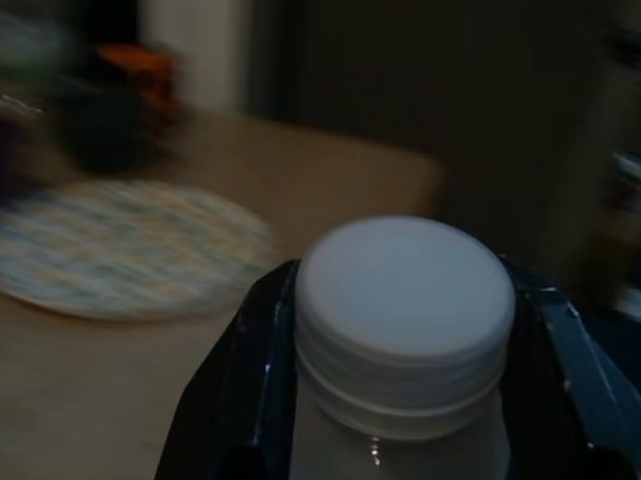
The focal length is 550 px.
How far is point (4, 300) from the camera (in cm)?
30.1
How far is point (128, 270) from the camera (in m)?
0.339
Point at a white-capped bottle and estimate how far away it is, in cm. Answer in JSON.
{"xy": [403, 346], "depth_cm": 7.4}
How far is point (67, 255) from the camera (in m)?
0.345
